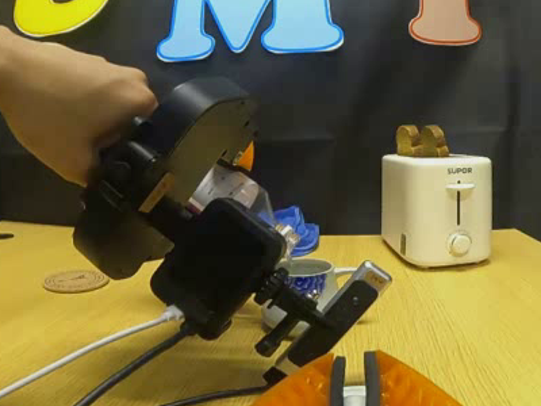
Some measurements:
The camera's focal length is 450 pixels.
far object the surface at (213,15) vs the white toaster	The surface at (213,15).
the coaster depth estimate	20.8 inches.
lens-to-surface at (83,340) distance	14.5 inches.
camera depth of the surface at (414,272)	21.6 inches.
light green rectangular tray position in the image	Can't see any light green rectangular tray.
